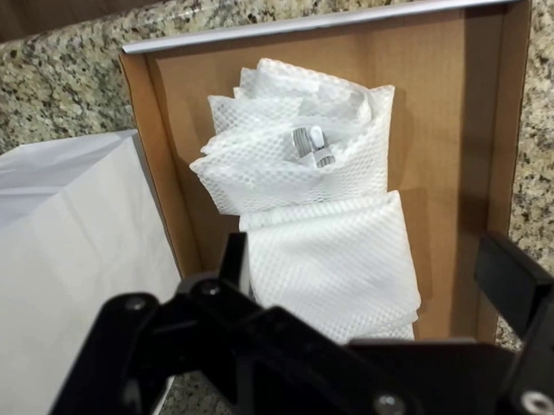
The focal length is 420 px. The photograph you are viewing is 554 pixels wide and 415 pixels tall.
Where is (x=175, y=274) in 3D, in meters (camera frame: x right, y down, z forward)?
(-0.108, 0.071, 0.456)

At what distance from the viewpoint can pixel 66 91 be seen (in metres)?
0.421

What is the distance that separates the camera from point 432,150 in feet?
1.332

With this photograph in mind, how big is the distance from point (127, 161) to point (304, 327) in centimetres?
33.5

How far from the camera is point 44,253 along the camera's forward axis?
281 millimetres

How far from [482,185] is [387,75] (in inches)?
5.81

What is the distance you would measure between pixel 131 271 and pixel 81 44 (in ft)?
0.710

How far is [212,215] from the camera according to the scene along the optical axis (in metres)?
0.463

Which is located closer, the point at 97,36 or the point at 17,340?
the point at 17,340

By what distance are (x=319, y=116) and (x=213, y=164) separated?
0.100m

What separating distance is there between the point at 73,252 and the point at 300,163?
0.611 feet

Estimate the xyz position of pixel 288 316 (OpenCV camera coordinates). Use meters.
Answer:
(0.003, 0.025, 0.096)

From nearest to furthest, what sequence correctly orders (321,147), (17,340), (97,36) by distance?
(17,340) → (321,147) → (97,36)

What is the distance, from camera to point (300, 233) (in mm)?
380

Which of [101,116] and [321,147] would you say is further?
[101,116]

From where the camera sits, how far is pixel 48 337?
0.278 meters

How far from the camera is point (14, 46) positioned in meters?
0.409

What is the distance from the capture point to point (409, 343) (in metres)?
0.096

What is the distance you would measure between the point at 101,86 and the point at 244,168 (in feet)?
0.560

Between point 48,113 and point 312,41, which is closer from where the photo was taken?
point 312,41

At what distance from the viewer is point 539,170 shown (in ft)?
1.243

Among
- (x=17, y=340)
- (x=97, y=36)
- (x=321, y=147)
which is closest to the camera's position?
(x=17, y=340)

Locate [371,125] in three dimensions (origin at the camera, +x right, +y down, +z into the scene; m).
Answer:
(0.077, -0.066, 0.340)
